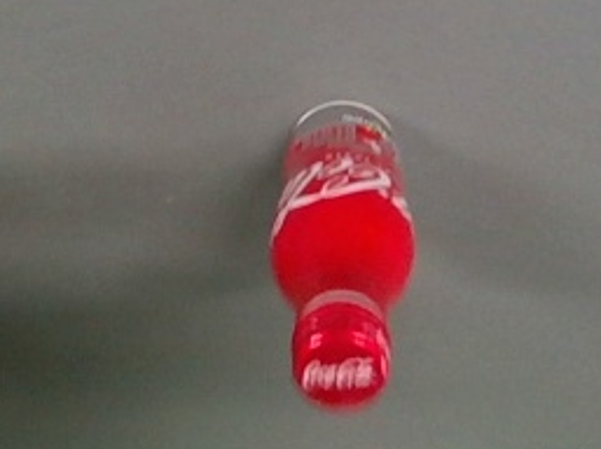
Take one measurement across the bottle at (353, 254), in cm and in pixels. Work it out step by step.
True span ~ 4.7 cm
Edge pixels: (272, 254), (412, 254)
Span in the image = 412 - 272 = 140 px
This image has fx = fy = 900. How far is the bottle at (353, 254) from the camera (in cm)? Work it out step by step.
Depth = focal length * true span / span in the image = 900 * 4.7 / 140 = 30.2 cm
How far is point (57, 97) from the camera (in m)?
0.413
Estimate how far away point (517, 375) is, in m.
0.461
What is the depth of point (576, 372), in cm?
46.1
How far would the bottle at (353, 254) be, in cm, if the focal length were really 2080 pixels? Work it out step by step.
Depth = focal length * true span / span in the image = 2080 * 4.7 / 140 = 69.8 cm
